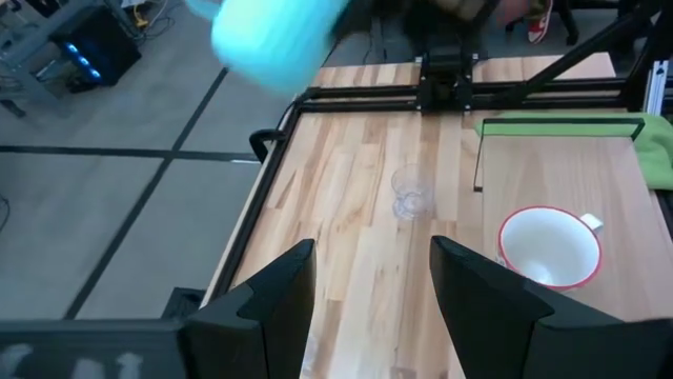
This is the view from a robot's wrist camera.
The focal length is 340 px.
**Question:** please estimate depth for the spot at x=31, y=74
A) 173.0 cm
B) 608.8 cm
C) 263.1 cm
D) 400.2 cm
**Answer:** C

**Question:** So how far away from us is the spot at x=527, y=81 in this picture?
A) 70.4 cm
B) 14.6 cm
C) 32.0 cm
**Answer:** A

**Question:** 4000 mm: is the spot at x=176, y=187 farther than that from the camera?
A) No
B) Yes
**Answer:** A

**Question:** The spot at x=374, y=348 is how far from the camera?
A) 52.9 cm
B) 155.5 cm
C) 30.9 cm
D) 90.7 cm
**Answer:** A

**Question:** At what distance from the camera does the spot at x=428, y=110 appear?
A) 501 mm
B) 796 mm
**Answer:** B

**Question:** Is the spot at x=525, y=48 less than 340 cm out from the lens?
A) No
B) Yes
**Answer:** B

